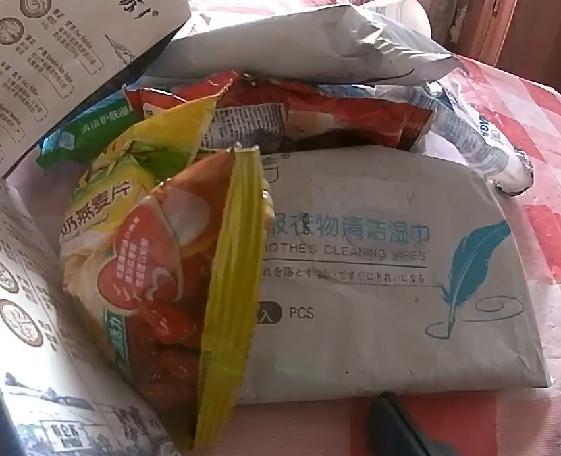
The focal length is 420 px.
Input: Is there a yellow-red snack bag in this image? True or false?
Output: true
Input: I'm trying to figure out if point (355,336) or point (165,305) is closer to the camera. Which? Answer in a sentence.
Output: Of point (355,336) and point (165,305), nearest the camera position is point (165,305).
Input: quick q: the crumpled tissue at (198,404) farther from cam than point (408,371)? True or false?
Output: There isn't a crumpled tissue in this view.
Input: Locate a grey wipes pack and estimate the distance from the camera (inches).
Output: (382,278), 4.8in
